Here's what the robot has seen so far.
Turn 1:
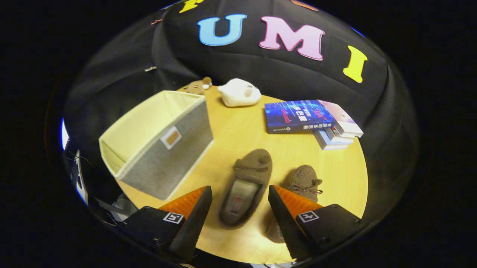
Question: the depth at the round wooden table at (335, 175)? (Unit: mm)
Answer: 294

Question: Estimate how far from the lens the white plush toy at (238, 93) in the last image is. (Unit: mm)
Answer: 462

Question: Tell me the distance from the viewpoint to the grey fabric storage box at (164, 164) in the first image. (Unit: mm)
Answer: 203

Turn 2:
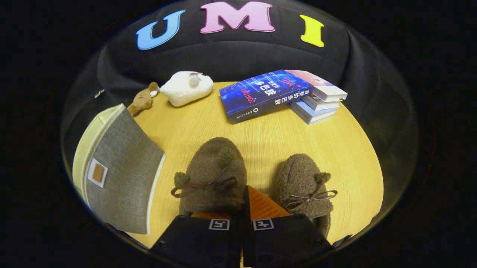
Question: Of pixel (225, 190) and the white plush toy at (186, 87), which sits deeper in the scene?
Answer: white plush toy at (186, 87)

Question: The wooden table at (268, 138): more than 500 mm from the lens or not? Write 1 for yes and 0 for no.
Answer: 0

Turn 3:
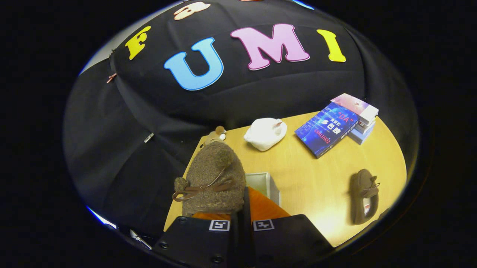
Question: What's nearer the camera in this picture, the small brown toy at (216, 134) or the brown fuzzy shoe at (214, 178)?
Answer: brown fuzzy shoe

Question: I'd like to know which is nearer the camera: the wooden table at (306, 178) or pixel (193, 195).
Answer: pixel (193, 195)

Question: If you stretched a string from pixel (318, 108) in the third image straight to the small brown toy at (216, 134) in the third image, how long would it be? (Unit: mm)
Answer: 662

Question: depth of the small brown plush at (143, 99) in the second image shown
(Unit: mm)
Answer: 385

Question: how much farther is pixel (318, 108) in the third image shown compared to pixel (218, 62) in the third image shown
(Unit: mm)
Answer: 155

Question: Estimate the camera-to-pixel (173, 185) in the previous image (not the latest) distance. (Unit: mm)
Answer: 209

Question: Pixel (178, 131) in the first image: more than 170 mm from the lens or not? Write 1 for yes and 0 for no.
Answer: 1

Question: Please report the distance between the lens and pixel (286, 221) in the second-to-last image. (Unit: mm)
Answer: 61

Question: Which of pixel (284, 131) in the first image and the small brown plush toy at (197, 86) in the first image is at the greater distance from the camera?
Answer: small brown plush toy at (197, 86) in the first image

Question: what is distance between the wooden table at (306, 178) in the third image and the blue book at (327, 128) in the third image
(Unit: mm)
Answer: 239

